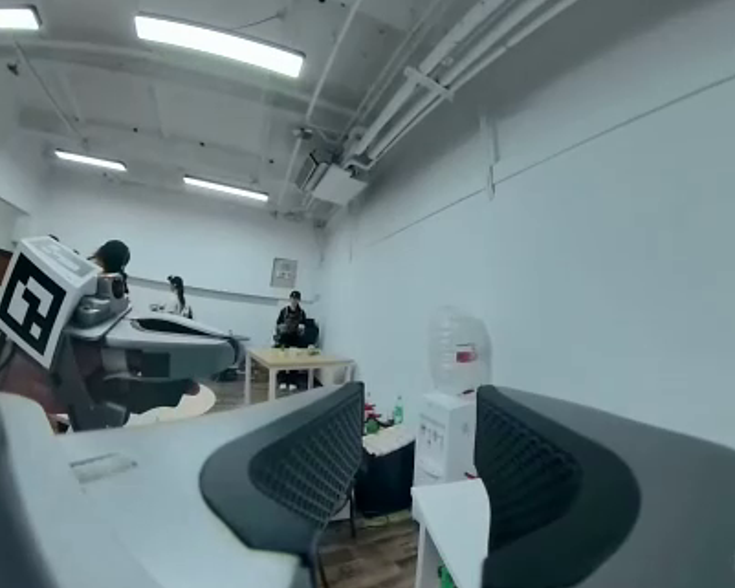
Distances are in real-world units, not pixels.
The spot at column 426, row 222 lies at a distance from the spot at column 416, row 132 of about 108 centimetres.
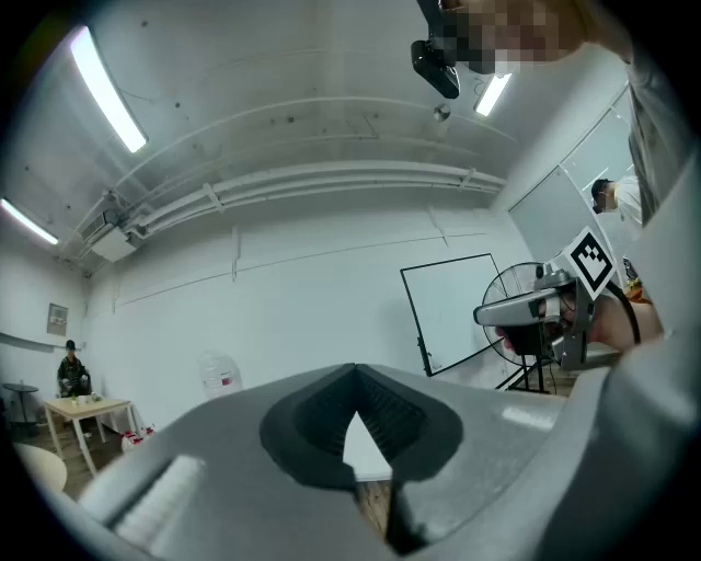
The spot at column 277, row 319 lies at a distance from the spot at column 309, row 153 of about 179 centimetres.
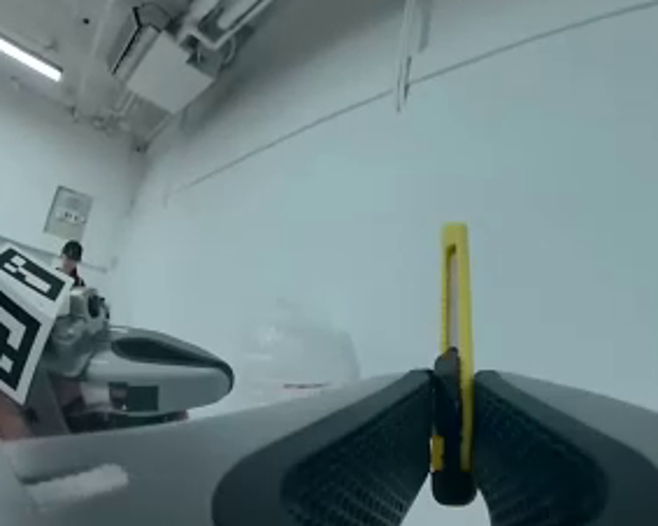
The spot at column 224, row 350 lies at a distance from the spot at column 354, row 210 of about 94 centimetres.
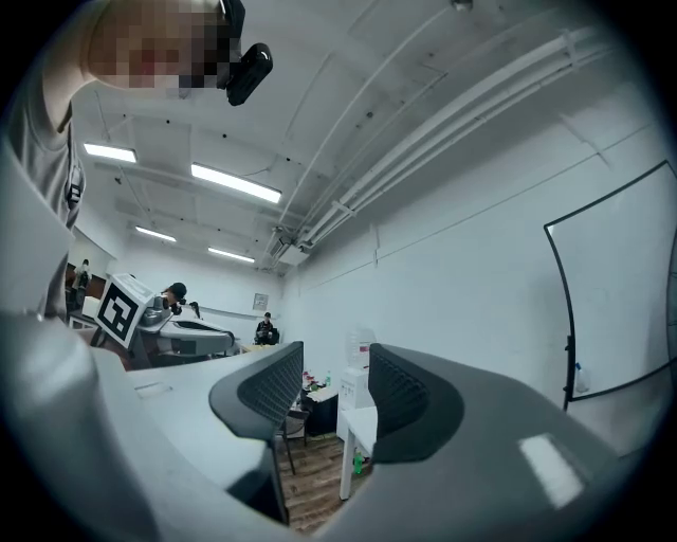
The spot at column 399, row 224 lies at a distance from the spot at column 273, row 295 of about 474 centimetres.
